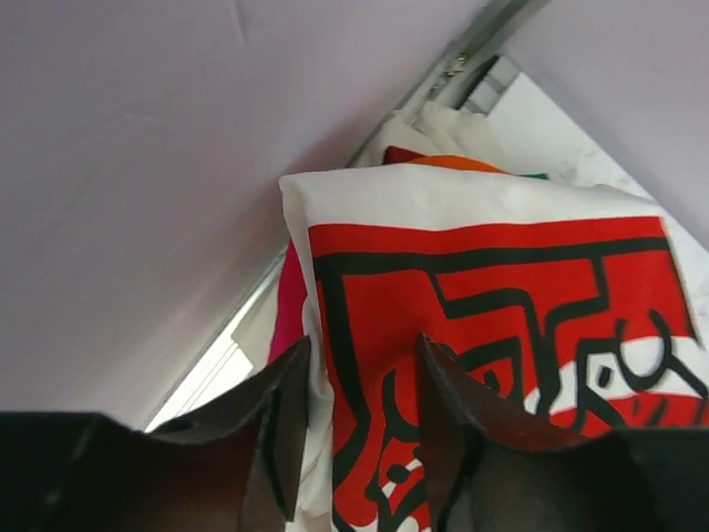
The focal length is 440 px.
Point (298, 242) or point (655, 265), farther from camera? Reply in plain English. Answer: Of point (298, 242) and point (655, 265), the more remote from the camera is point (655, 265).
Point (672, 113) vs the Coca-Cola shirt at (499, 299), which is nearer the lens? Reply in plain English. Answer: For point (672, 113) versus the Coca-Cola shirt at (499, 299), closer to the camera is the Coca-Cola shirt at (499, 299).
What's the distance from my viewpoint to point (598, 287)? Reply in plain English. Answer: The camera is separated from point (598, 287) by 190 mm.
